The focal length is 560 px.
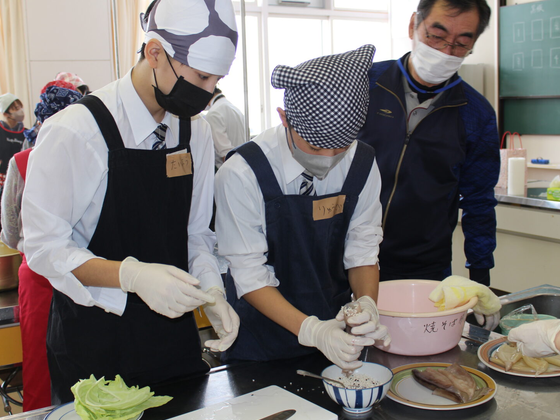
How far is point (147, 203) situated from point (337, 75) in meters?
0.60

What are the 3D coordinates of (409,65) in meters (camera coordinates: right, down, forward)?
(0.50, -0.56, 2.17)

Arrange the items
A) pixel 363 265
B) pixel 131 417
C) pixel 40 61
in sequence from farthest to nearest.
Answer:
pixel 40 61 → pixel 363 265 → pixel 131 417

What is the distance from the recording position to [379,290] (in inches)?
68.1

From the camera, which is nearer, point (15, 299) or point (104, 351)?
point (104, 351)

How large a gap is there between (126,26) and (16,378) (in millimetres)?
4937

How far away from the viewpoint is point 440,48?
6.74 feet

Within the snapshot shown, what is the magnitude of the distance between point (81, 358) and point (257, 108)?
6645 millimetres

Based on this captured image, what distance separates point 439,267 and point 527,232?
207 cm

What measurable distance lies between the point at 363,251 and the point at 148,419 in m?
0.77

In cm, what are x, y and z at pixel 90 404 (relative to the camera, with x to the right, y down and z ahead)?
(-39, 40, 115)

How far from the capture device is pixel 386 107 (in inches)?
82.4

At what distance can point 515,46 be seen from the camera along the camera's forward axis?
5.59m

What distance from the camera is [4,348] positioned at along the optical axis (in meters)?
2.24

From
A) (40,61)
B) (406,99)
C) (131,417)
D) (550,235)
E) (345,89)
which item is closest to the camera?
(131,417)

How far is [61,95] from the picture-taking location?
2.22 meters

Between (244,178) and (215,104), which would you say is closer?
(244,178)

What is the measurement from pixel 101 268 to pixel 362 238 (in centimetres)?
75

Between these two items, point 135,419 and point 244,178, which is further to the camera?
point 244,178

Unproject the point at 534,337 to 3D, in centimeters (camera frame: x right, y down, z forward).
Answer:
(50, 25, 110)

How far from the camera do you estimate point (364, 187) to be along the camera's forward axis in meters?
1.62

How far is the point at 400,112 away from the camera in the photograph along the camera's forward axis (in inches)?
82.0

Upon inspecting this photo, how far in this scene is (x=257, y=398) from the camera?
1261 mm
